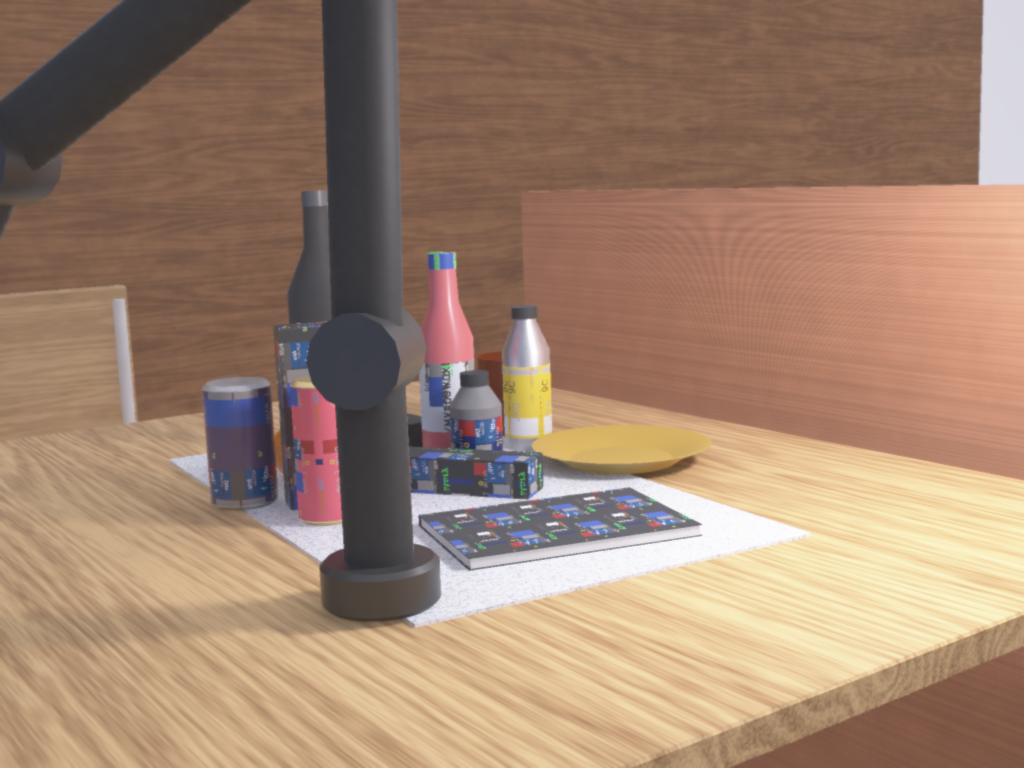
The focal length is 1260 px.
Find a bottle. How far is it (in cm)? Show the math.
Position in the image: (526, 381)
Edge pixels: (503, 378), (549, 377)
Apparent span = √((549 - 503)² + (378 - 377)²) = 46 px
Actual span ≈ 5.2 cm
Distance = focal length · actual span / apparent span = 1260 · 5.2 / 46 = 142.4 cm
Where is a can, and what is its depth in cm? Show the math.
Position in the image: (240, 443)
Edge pixels: (235, 377), (245, 509)
Apparent span = √((245 - 235)² + (509 - 377)²) = 132 px
Actual span ≈ 12.9 cm
Distance = focal length · actual span / apparent span = 1260 · 12.9 / 132 = 123.1 cm
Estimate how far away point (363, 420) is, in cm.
89.2
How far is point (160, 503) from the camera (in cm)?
126.8
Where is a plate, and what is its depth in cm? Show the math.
Position in the image: (621, 447)
Edge pixels: (533, 449), (705, 449)
Apparent span = 705 - 533 = 172 px
Actual span ≈ 18.3 cm
Distance = focal length · actual span / apparent span = 1260 · 18.3 / 172 = 134.1 cm
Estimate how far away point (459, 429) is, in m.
1.288
